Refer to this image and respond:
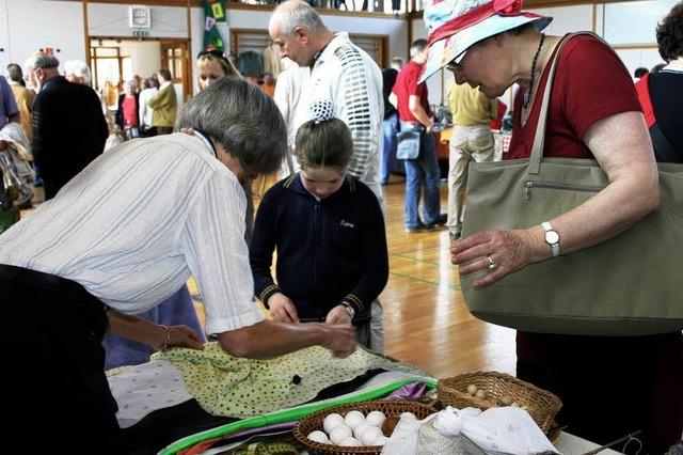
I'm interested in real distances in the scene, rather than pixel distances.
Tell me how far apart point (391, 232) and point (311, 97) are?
435 cm

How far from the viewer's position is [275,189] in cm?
268

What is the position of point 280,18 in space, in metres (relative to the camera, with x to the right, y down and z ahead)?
(-0.24, -0.82, 3.16)

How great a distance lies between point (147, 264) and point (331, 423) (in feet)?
1.55

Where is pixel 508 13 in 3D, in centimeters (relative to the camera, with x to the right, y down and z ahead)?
(35, -44, 166)

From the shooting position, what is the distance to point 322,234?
260 centimetres

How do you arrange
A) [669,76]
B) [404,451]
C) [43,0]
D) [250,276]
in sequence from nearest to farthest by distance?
[404,451], [250,276], [669,76], [43,0]

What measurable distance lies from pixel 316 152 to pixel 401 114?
517 cm

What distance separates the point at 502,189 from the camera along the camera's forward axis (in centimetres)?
162

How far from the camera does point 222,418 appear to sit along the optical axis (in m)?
1.74

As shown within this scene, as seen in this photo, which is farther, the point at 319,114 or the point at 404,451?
the point at 319,114

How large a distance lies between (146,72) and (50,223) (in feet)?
48.6

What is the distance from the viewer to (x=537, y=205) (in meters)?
1.59

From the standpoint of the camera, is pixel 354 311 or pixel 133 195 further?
pixel 354 311

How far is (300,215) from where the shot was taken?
262 cm

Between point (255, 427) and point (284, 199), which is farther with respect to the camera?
point (284, 199)

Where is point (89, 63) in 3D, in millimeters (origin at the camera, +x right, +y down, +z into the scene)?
(-4053, -2631, 12883)

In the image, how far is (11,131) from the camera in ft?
22.7

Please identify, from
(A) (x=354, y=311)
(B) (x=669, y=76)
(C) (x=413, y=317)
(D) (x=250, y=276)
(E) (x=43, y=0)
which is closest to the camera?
(D) (x=250, y=276)

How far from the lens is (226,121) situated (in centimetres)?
161

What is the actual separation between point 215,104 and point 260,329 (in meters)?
0.46

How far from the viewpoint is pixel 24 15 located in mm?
12258

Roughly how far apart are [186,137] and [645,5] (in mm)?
12442
